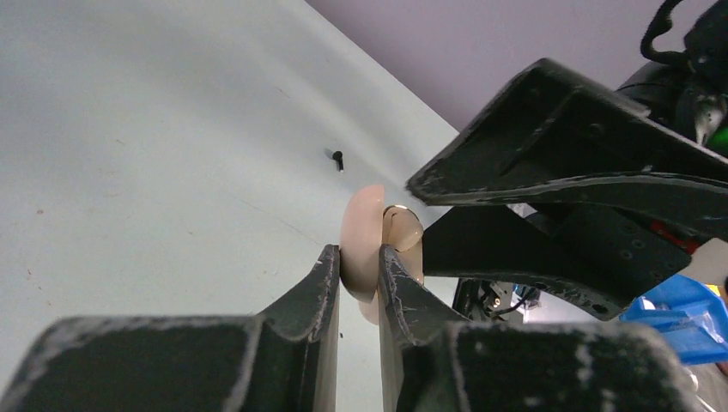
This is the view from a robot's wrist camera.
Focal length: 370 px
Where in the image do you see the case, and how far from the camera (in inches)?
<360, 249>, 5.5 in

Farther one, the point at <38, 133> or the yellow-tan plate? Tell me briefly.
There isn't a yellow-tan plate in this view.

